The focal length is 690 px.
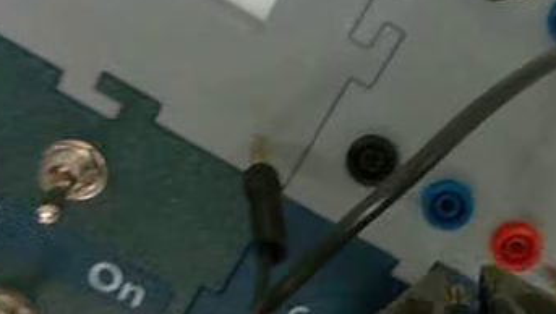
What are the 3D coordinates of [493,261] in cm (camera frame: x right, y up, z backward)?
(5.9, -2.9, -18.1)

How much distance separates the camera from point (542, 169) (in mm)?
169

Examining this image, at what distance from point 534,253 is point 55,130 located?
0.424 feet

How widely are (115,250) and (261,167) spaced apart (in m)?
0.061

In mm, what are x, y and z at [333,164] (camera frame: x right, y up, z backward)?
(15, -2, -180)

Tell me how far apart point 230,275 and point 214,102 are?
0.050 metres

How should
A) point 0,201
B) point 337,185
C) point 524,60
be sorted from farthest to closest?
point 0,201, point 337,185, point 524,60

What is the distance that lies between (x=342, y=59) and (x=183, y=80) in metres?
0.040

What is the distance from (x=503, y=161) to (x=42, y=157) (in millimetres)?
120

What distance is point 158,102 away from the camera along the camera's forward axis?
0.185 m

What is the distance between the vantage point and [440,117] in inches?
6.69

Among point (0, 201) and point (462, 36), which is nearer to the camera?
point (462, 36)

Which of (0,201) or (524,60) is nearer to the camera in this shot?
(524,60)

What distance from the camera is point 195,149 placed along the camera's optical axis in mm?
187

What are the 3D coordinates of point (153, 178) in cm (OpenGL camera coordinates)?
(-3.1, -0.6, -19.3)

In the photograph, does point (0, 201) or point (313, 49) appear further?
point (0, 201)

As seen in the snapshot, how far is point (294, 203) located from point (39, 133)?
6.8cm

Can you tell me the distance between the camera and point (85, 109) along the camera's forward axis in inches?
7.46

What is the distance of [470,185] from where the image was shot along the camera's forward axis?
174mm

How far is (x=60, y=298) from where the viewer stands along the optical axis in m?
0.212

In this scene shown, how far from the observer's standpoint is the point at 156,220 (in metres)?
0.197

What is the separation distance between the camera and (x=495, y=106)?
0.535 feet

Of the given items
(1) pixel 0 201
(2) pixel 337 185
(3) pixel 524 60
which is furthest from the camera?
(1) pixel 0 201
